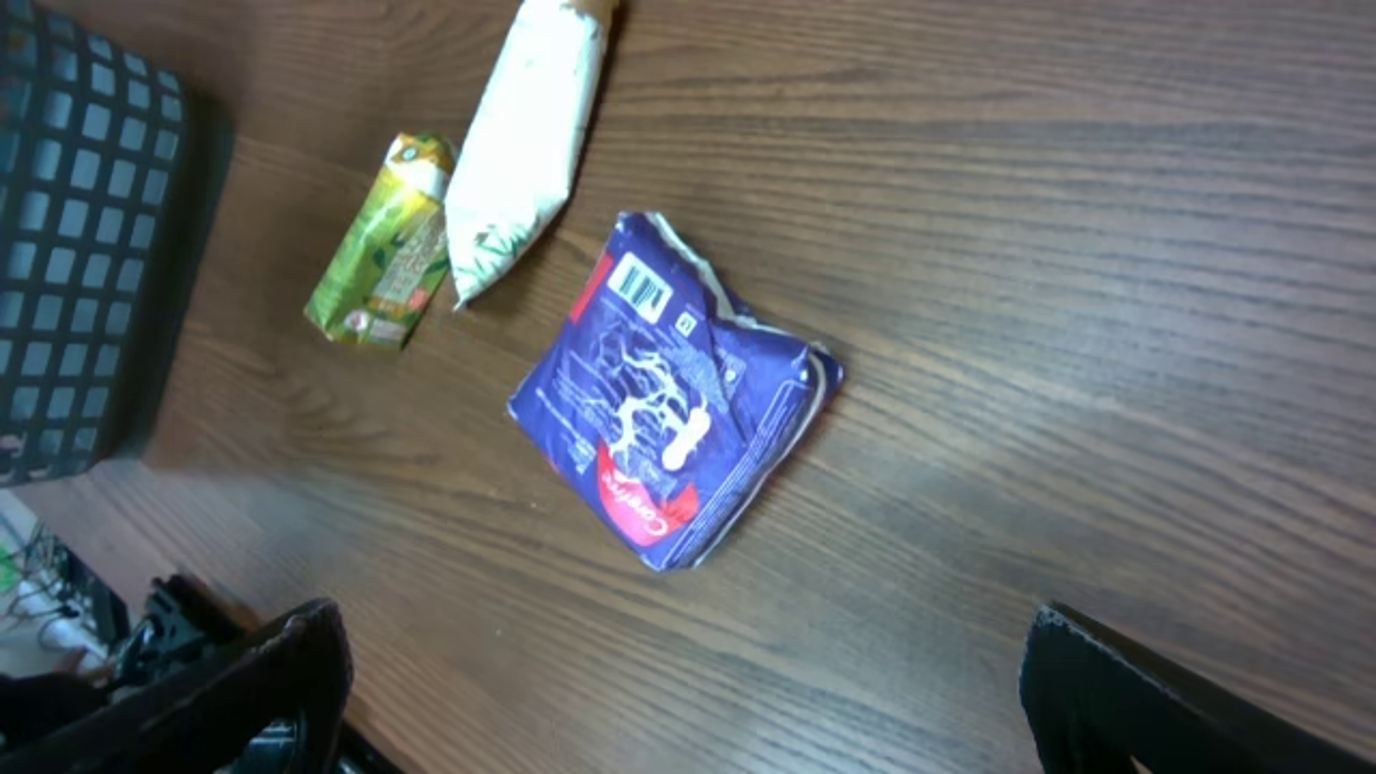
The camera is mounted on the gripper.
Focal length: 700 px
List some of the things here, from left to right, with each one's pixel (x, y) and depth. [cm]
gray plastic basket: [95, 136]; 48.7 cm
green yellow box: [388, 265]; 42.4 cm
white plastic tube: [514, 173]; 39.5 cm
purple snack packet: [658, 396]; 31.5 cm

